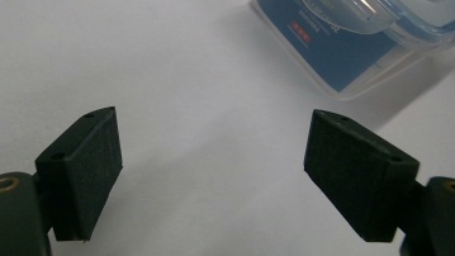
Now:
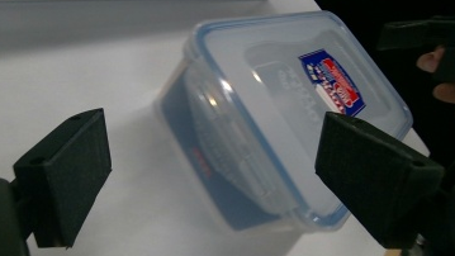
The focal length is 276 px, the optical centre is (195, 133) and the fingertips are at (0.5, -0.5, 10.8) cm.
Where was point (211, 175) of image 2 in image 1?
[310, 40]
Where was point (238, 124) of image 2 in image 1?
out of view
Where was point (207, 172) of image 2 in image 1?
[306, 40]
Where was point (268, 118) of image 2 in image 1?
out of view
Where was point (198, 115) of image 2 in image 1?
out of view
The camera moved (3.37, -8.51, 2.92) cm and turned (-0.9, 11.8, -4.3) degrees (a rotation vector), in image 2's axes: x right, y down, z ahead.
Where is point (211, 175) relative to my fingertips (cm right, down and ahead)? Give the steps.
In image 1: (310, 40)
Lens distortion: small
Corrected for the turn = (310, 40) rotated by (0.9, -11.8, 4.3) degrees = (254, 47)
Parallax in y = 47 - 175 = -128 px
Pixels from centre = 47 - 133 = -86 px
Depth = (focal length · move down - pixels from centre · move ahead) / parallax = (276 · (-8.51) - (-86) · 2.92) / (-128) = (-2348.76 - (-251.12)) / (-128) = -2097.64 / (-128) = 16.4 cm
Right of the camera = (x - centre x) · depth / focal length = (211 - 195) · 16.4 / 276 = 1.0 cm
Down from the camera = (y - centre y) · depth / focal length = (175 - 133) · 16.4 / 276 = 2.5 cm
From the fingertips = (right, down, depth) - fingertips = (1.0, 2.5, 16.4) - (0.5, -0.5, 10.8) = (0.5, 3.0, 5.6) cm
Between the fingers? no
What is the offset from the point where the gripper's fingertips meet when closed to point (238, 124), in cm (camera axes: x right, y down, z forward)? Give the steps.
In image 1: out of view, so can't triangulate
Depth ≈ 13.1 cm
Right of the camera = (x - centre x) · depth / focal length = (238 - 195) · 13.1 / 276 = 2.0 cm
Down from the camera = (y - centre y) · depth / focal length = (124 - 133) · 13.1 / 276 = -0.4 cm
From the fingertips = (right, down, depth) - fingertips = (2.0, -0.4, 13.1) - (0.5, -0.5, 10.8) = (1.5, 0.1, 2.3) cm
Between the fingers? no
